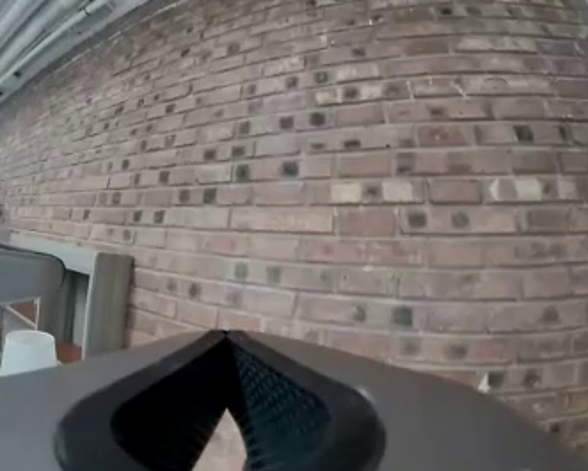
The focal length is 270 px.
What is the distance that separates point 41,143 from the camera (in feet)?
3.06

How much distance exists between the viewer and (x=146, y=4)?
87.7 centimetres

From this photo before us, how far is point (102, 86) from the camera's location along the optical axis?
0.85m

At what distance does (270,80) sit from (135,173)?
0.49 m

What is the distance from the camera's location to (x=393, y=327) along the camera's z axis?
0.50 metres

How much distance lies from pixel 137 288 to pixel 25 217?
0.89 meters

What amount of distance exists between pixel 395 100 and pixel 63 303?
42.43 inches

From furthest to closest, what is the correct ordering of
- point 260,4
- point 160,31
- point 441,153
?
point 160,31 → point 260,4 → point 441,153

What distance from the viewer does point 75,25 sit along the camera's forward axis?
3.074 feet

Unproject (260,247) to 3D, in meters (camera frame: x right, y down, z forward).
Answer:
(-0.072, 0.028, 0.582)

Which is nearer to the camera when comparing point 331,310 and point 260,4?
point 331,310

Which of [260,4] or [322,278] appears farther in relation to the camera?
[260,4]

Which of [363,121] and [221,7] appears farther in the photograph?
[221,7]

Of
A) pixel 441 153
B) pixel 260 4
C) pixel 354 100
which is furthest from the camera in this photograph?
pixel 260 4

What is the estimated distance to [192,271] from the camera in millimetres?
614

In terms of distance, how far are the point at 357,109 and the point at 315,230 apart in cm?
28.6

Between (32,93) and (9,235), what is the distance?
1.13 meters

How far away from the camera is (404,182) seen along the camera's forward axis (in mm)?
530

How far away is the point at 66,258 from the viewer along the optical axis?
570 mm

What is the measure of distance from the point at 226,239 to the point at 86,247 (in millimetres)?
543

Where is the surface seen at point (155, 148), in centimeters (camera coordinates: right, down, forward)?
(-40.9, -26.0, 70.2)

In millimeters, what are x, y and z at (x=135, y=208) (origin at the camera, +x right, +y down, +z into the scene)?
(-456, -71, 689)

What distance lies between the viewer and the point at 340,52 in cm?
59.8
